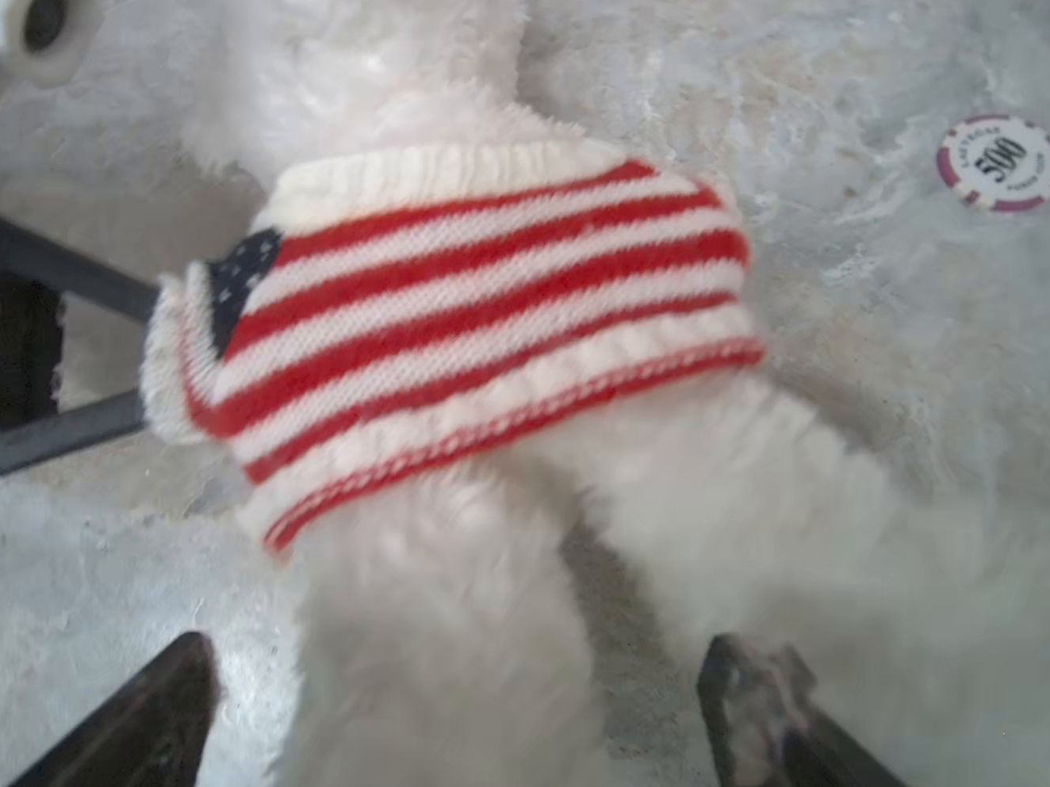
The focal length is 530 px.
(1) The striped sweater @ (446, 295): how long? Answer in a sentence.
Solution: Tip to tip, the striped sweater @ (446, 295) measures about 15.6cm.
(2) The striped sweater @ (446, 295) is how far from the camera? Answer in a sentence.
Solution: Relative to the camera, the striped sweater @ (446, 295) sits at a depth of 12.9cm.
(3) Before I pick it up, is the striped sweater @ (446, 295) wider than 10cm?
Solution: no
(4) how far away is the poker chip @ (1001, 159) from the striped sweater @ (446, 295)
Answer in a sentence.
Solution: As the crow flies, the striped sweater @ (446, 295) to the poker chip @ (1001, 159) is 23.3cm.
